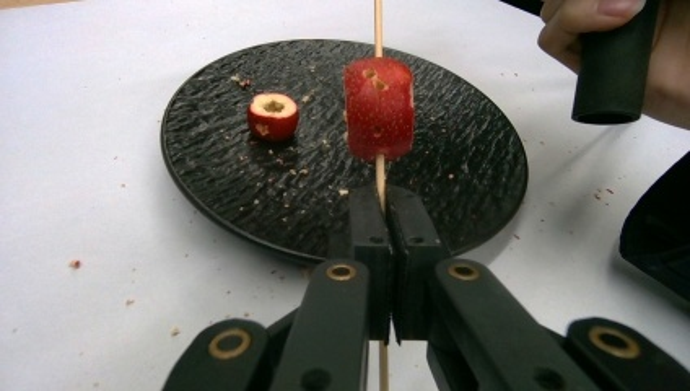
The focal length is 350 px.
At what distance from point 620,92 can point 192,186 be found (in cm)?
18.1

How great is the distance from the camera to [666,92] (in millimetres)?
142

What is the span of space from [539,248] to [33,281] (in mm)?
235

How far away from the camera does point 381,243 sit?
0.078 metres

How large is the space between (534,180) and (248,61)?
0.688 feet

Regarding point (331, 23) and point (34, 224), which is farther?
point (331, 23)

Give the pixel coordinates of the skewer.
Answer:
(378, 175)

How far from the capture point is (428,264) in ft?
0.250

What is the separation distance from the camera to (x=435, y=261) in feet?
0.251

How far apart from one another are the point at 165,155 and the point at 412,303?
14.3 centimetres

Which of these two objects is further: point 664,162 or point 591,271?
point 664,162

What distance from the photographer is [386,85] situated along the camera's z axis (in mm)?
90

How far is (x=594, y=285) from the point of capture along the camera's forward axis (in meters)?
0.175

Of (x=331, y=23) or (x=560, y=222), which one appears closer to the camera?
(x=560, y=222)

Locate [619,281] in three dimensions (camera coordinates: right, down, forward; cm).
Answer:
(14.0, 4.3, 17.8)

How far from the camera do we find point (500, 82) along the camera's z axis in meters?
0.318

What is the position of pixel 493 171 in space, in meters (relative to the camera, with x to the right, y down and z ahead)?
(0.084, -0.014, 0.199)

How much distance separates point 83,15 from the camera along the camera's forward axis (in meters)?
0.308
